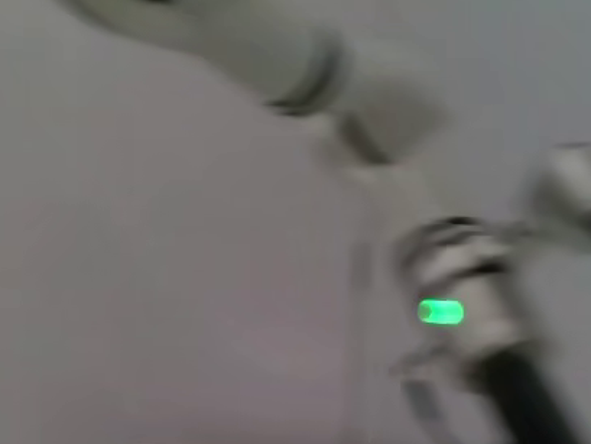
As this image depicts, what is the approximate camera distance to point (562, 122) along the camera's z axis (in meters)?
0.785

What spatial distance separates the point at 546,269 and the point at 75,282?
43.1 cm

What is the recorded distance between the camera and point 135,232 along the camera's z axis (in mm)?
803

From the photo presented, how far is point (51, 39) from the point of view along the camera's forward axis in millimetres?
790

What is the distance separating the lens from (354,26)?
0.783 meters

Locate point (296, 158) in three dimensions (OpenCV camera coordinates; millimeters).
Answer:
(1, -57, 793)

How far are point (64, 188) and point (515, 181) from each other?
407 millimetres

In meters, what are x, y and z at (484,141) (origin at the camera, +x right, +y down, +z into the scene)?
(0.168, -0.071, 0.788)

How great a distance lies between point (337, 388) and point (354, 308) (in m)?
0.077

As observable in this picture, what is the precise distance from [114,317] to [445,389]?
31.4 centimetres

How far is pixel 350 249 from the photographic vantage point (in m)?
0.798

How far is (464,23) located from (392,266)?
221 millimetres

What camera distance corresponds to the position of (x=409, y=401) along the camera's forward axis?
807mm

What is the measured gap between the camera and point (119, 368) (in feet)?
2.666

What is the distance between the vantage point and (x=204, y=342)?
80.9cm

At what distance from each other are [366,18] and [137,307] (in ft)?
1.091

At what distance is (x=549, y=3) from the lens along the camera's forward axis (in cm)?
77.9

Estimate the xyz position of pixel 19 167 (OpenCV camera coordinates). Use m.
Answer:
(-0.253, -0.050, 0.801)
